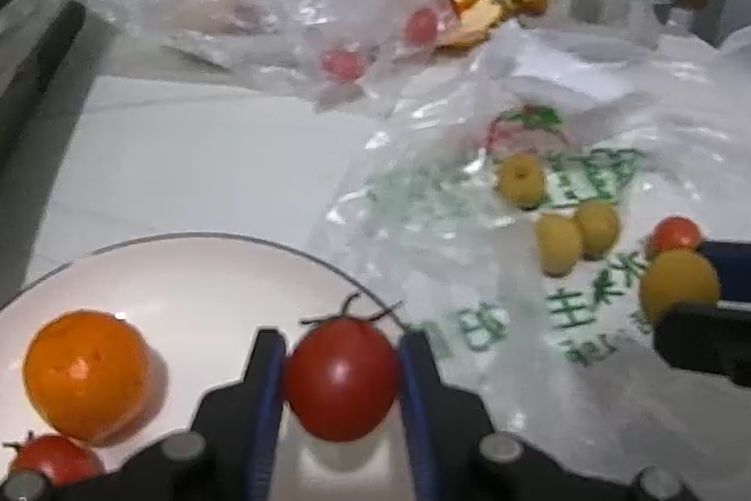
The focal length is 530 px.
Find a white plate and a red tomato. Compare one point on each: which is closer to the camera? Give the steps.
White plate: at (177, 280), depth ~ 19.8 cm
Red tomato: at (343, 380), depth ~ 10.5 cm
Comparison: 10.5 < 19.8
Closer: red tomato
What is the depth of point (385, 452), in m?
0.15
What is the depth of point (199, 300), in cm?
19.7
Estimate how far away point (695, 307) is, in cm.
10.8
